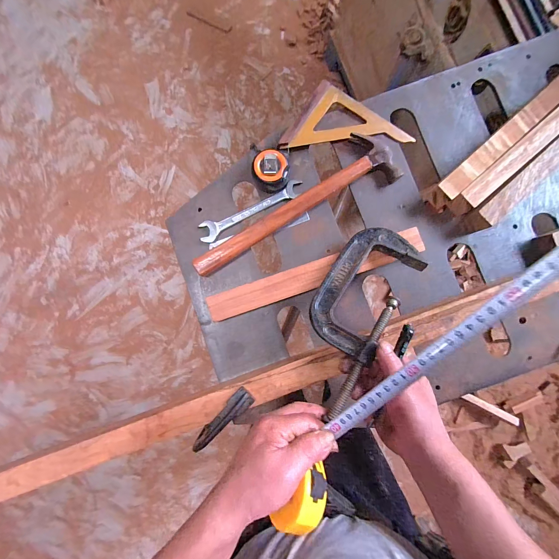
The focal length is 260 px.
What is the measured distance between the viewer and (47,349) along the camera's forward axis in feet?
4.03

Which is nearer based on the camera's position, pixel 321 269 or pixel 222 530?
pixel 222 530

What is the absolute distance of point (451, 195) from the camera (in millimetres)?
397

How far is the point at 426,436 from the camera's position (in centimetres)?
27.2

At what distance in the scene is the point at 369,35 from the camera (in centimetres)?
97.5

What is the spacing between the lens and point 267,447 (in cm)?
24.9

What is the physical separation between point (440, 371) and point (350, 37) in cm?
130.8

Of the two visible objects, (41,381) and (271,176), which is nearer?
(271,176)

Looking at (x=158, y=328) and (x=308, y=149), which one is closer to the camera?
(x=308, y=149)

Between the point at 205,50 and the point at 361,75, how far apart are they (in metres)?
0.78

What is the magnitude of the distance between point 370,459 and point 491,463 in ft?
3.34

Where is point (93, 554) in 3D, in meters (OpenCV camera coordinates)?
(-0.858, 1.272, 1.216)

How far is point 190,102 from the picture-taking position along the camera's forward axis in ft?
4.22

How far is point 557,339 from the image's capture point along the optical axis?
41.1 cm

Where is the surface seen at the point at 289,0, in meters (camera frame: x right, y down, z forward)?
(0.050, -1.379, 1.301)

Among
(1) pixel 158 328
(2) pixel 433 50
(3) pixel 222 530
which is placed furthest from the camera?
(1) pixel 158 328

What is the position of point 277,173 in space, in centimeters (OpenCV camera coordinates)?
(-0.3, -16.4, 40.6)

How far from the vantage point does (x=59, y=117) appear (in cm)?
126.1

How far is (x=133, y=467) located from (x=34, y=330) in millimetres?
799

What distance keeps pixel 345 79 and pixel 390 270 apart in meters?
1.17

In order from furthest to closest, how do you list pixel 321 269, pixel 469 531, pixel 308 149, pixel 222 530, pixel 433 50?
pixel 433 50
pixel 308 149
pixel 321 269
pixel 469 531
pixel 222 530

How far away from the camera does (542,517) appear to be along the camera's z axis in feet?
3.45

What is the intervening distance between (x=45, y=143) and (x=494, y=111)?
1.73 metres
